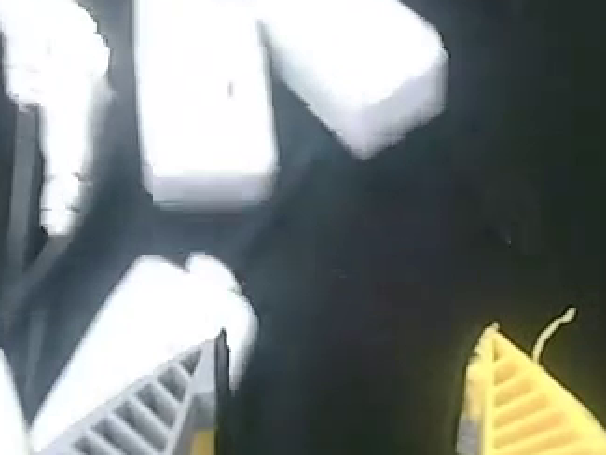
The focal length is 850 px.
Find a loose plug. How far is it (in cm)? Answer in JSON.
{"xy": [36, 32], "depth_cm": 21.3}
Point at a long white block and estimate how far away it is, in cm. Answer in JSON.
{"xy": [204, 88], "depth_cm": 20.7}
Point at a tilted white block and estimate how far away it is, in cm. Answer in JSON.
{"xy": [349, 53], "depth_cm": 21.3}
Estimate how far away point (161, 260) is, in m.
0.207
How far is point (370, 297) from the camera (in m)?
0.210
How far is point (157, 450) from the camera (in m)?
0.108
